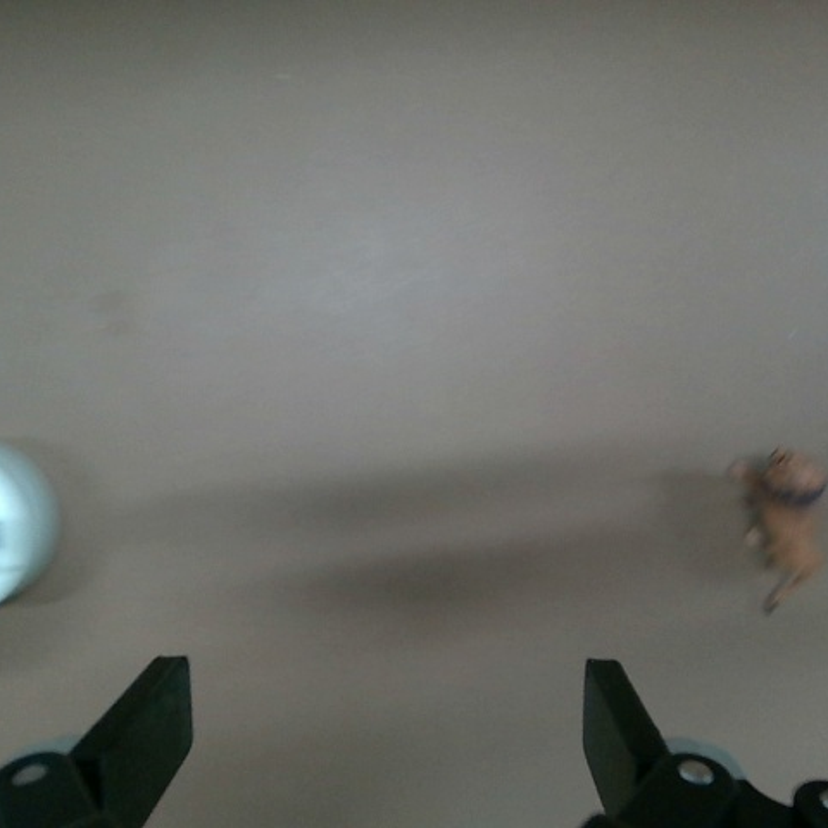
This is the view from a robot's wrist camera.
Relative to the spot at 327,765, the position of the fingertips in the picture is higher.
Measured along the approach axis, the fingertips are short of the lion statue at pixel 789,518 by 269mm.
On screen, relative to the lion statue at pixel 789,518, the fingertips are lower.
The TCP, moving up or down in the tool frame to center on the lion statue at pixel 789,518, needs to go 25mm down.
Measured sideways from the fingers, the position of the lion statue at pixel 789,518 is 243mm to the right.
